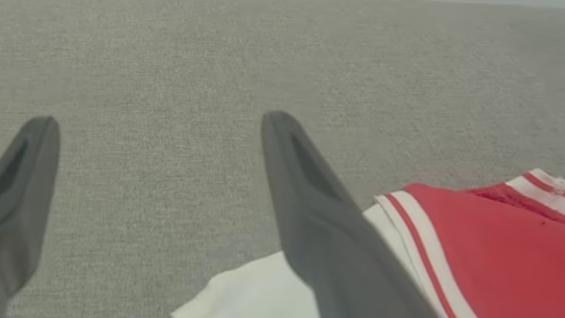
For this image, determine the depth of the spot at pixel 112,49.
339 mm.

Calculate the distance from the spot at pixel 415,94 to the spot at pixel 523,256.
132 mm.

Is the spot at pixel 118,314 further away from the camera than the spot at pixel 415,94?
No.

